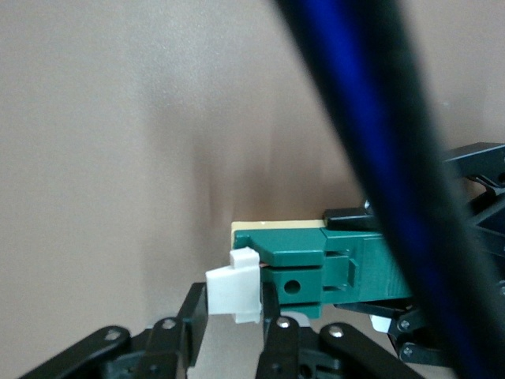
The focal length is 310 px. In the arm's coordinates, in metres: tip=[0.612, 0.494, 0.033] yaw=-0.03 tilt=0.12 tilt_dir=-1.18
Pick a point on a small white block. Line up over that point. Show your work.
Small white block: at (233, 287)
Going straight down, the gripper lands at: (234, 301)
Offset right in the picture ≈ 0.001 m
Offset up in the picture ≈ 0.013 m
Picture right, in the arm's axes = (cos(yaw), sin(yaw)) = (cos(-0.03), sin(-0.03)) = (1.000, -0.030)
Picture up, in the arm's axes = (-sin(yaw), cos(yaw)) = (0.030, 1.000)
Move = offset right * picture right + offset up * picture up = 0.001 * (1.000, -0.030) + 0.013 * (0.030, 1.000) = (0.001, 0.013) m
Target = tip + move = (0.612, 0.494) + (0.001, 0.013) = (0.613, 0.507) m
Distance to move = sqrt(0.001^2 + 0.013^2) = 0.013 m
Already lined up (within 0.02 m)? 0.013 < 0.02, so yes
